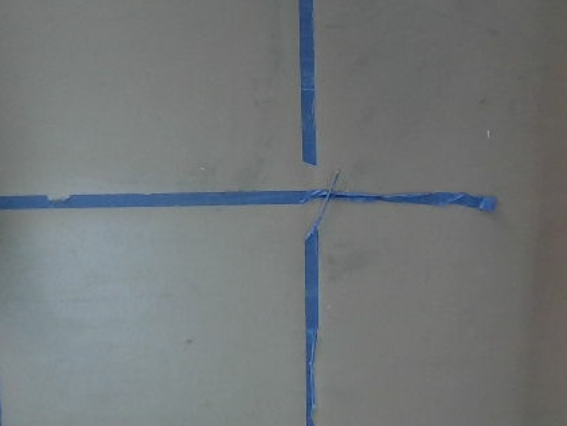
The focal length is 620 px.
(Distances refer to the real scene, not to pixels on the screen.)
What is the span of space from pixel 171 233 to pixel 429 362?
8.44 inches

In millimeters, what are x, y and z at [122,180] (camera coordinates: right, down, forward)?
(-114, -23, 452)

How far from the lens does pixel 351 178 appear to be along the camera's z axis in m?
0.44

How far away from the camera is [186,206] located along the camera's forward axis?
1.487 ft

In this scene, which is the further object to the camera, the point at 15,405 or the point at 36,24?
the point at 15,405

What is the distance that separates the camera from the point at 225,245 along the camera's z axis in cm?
45.7

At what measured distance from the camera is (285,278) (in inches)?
18.05

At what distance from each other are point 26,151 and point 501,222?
1.125 feet

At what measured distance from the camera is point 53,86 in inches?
17.47

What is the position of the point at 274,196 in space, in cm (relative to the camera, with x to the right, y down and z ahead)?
(-0.6, -1.2, 44.9)

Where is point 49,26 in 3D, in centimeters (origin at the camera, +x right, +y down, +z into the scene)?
(-15.9, -12.7, 43.7)

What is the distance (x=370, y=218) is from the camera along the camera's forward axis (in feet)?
1.47

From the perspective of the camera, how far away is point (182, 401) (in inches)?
18.85

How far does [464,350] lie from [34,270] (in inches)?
12.70

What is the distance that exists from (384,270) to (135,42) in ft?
0.78

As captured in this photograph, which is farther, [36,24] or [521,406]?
[521,406]

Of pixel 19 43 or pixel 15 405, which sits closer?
pixel 19 43

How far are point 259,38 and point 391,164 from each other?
0.13 m

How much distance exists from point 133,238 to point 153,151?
0.07 metres

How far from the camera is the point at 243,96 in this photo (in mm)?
438

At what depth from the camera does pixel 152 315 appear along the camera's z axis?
1.537 feet
